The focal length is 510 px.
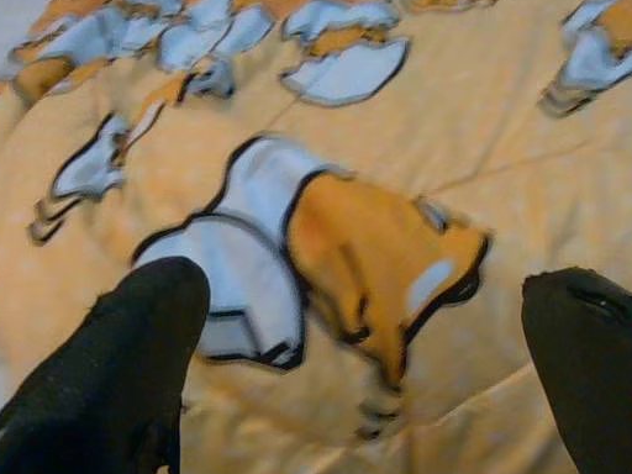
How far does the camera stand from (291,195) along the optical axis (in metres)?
0.321

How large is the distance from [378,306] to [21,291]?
0.228 meters

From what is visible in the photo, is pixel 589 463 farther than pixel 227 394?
No

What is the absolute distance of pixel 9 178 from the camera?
1.333 feet

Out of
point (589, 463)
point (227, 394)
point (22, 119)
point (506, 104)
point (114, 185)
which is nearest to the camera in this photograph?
point (589, 463)

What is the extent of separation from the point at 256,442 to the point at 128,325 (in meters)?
0.257

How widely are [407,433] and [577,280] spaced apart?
25.1 centimetres

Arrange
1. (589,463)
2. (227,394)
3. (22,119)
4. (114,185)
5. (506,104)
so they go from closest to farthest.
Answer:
(589,463) < (227,394) < (114,185) < (506,104) < (22,119)

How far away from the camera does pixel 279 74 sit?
51.3cm

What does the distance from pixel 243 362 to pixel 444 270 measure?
0.131m

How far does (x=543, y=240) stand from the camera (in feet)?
1.037

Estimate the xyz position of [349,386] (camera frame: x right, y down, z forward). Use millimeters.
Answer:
(21, 91, 301)

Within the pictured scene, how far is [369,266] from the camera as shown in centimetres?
29.9

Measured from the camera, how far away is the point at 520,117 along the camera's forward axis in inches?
15.54

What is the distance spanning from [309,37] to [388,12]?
3.92 inches

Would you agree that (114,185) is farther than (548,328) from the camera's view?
Yes

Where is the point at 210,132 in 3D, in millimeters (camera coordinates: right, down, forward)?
(-75, -75, 363)

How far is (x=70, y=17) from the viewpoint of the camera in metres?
0.772

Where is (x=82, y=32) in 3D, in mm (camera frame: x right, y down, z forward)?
(-284, -248, 616)

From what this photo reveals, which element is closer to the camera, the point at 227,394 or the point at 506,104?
the point at 227,394

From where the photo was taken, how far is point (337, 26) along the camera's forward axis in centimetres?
57.7

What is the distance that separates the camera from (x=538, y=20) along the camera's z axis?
502 mm

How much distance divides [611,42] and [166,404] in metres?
0.501
